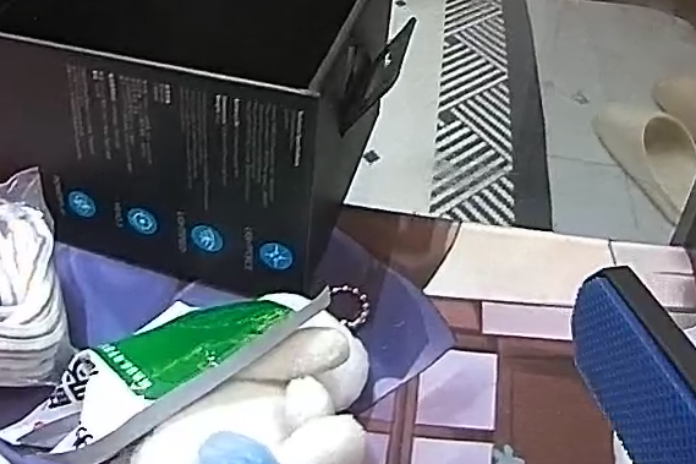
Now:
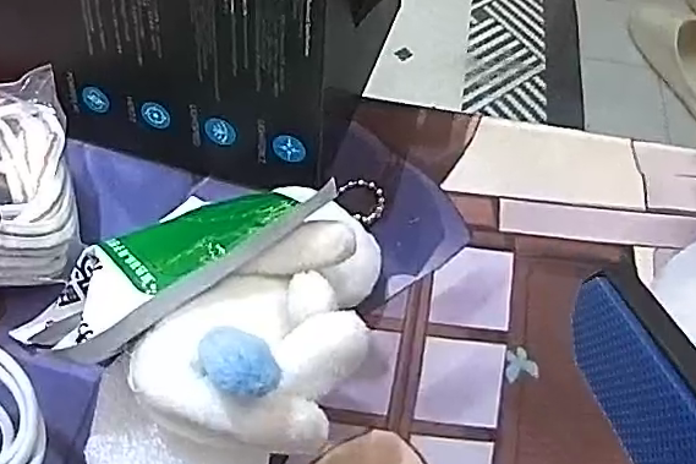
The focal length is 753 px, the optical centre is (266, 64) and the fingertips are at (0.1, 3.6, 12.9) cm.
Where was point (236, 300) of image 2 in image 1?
[233, 405]
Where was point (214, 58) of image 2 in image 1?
[204, 166]
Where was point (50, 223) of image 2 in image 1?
[40, 326]
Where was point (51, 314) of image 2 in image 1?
[40, 415]
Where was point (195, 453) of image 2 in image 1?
out of view
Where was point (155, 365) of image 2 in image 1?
out of view
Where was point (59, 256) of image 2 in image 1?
[47, 359]
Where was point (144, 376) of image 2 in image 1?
out of view
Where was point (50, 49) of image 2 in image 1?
[37, 152]
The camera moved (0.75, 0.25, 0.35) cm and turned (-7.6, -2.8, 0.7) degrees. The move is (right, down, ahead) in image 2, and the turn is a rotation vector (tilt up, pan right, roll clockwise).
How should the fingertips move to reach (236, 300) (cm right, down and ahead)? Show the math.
In image 1: (233, 405)
Lens distortion: large, but it has little effect on this depth
Corrected for the turn = (233, 405) rotated by (7.6, 2.8, -0.7) degrees = (274, 291)
Parallax in x = 274 - 236 = 38 px
Pixels from centre = 274 - 266 = 8 px
Depth = (focal length * move right - pixels from centre * move ahead) / parallax = (753 * 0.75 - 8 * 0.35) / 38 = (564.75 - 2.8) / 38 = 561.95 / 38 = 14.8 cm
Right of the camera ≈ -0.6 cm
Down from the camera ≈ 4.8 cm
From the fingertips = (right, down, depth) - fingertips = (-0.6, 4.8, 14.8) - (0.1, 3.6, 12.9) = (-0.7, 1.2, 1.9) cm
Between the fingers? no
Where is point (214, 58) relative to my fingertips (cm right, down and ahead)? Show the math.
In image 1: (204, 166)
Lens distortion: small
Corrected for the turn = (204, 166) rotated by (7.6, 2.8, -0.7) degrees = (242, 66)
Parallax in x = 242 - 214 = 28 px
Pixels from centre = 242 - 266 = -24 px
Depth = (focal length * move right - pixels from centre * move ahead) / parallax = (753 * 0.75 - (-24) * 0.35) / 28 = (564.75 - (-8.4)) / 28 = 573.15 / 28 = 20.5 cm
Right of the camera = (x - centre x) * depth / focal length = (214 - 266) * 20.5 / 753 = -1.4 cm
Down from the camera = (y - centre y) * depth / focal length = (58 - 64) * 20.5 / 753 = -0.2 cm
From the fingertips = (right, down, depth) - fingertips = (-1.4, -0.2, 20.5) - (0.1, 3.6, 12.9) = (-1.5, -3.8, 7.6) cm
Between the fingers? no
